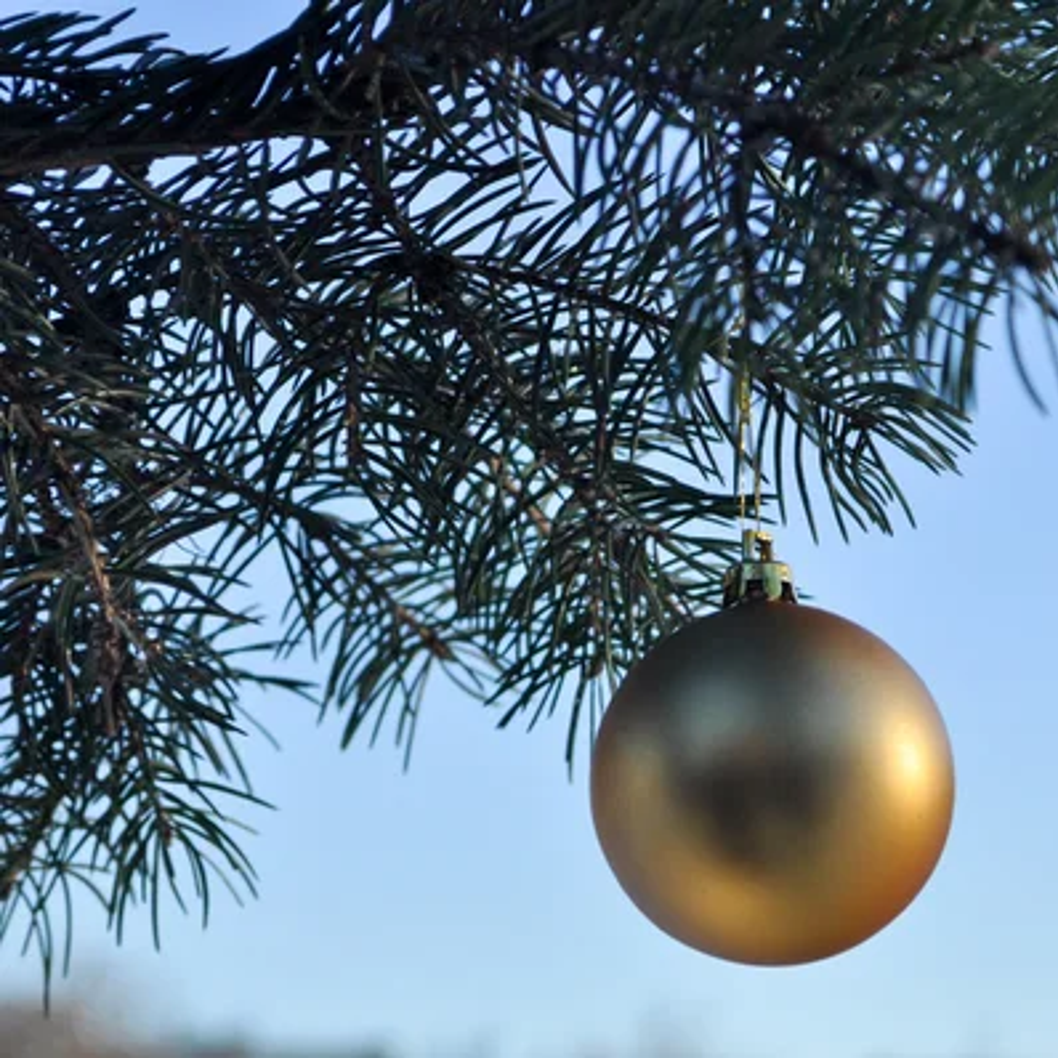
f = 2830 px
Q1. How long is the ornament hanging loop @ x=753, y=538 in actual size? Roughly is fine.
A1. around 4 centimetres

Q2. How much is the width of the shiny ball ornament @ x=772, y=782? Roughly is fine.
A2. around 6 centimetres

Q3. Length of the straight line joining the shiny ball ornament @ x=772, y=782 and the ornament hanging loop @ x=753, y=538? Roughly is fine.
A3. around 7 centimetres

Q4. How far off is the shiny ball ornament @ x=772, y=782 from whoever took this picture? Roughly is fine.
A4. around 45 centimetres

